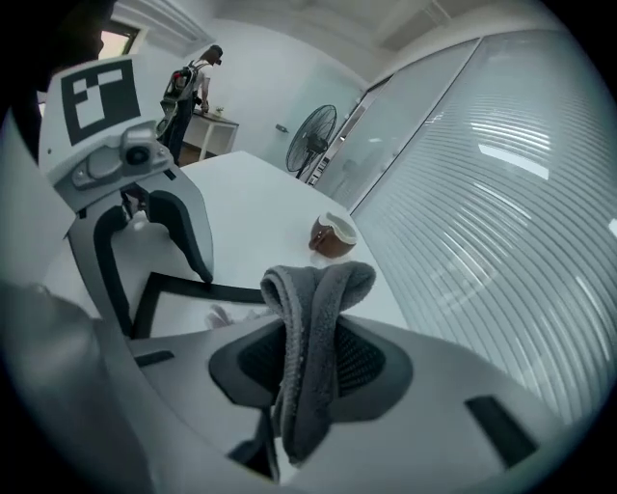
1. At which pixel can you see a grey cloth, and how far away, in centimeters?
(314, 289), 10 centimetres
